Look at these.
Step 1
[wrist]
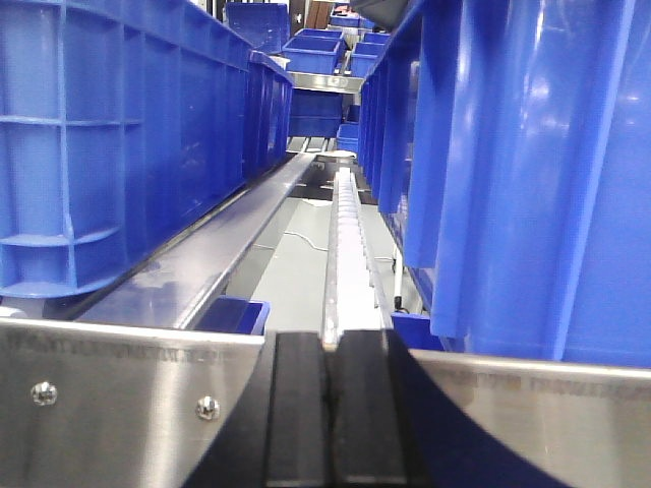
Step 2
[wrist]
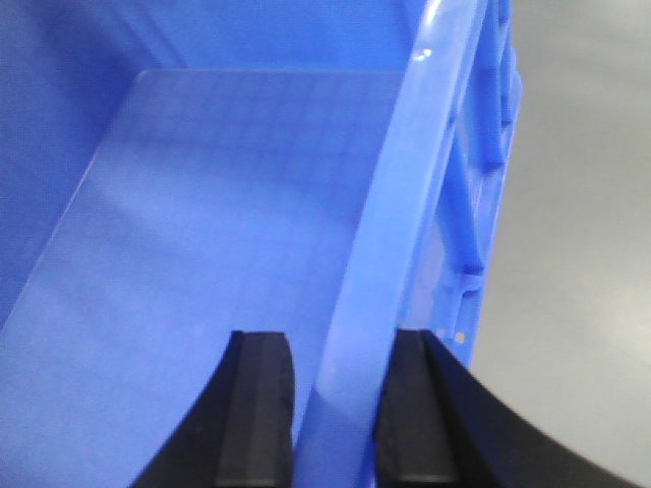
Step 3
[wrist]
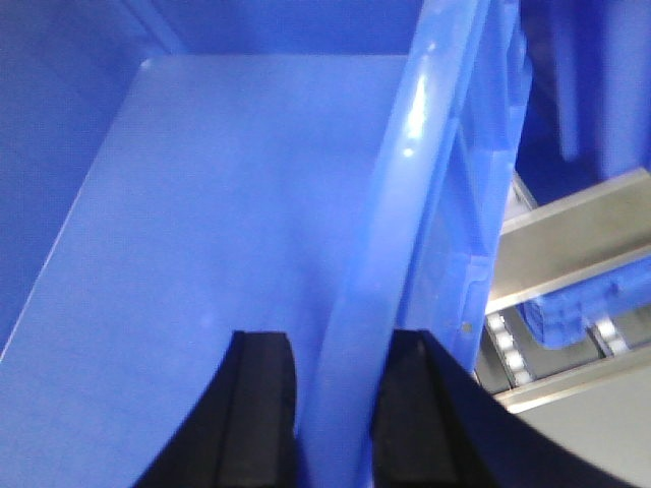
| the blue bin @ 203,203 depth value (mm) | 340 |
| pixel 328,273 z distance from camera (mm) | 314 |
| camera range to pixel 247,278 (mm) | 308 |
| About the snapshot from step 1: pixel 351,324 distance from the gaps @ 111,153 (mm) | 149 |
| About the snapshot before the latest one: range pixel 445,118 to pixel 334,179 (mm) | 207 |
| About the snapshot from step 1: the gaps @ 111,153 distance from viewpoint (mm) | 255 |
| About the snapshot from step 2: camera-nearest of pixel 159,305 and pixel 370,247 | pixel 370,247 |
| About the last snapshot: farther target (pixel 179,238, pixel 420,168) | pixel 179,238 |
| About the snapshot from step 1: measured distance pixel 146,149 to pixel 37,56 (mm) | 88 |
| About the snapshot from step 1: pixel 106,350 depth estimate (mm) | 190 |
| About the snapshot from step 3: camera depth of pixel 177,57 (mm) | 415 |
